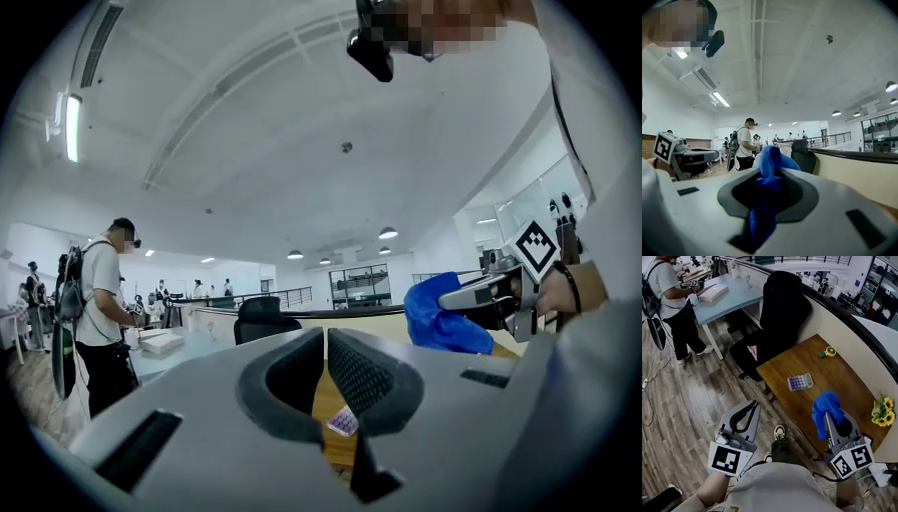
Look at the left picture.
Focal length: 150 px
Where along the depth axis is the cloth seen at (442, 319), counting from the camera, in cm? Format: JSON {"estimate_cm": 17.8}
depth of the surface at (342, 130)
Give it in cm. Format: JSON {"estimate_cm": 205.1}
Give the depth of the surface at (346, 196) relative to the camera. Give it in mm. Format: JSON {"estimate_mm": 3562}
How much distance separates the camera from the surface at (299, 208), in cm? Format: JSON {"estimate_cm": 394.6}
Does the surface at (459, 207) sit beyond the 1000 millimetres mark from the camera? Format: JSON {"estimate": true}
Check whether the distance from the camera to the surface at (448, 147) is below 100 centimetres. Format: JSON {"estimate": false}
